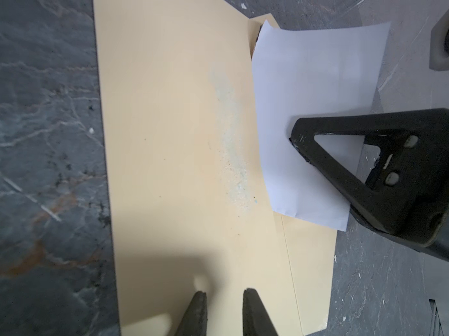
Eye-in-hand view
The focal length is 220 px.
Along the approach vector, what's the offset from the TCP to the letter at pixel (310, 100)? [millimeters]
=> Around 96 millimeters forward.
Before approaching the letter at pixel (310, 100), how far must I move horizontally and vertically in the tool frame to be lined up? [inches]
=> You'd move 2.4 inches right and 2.7 inches up.
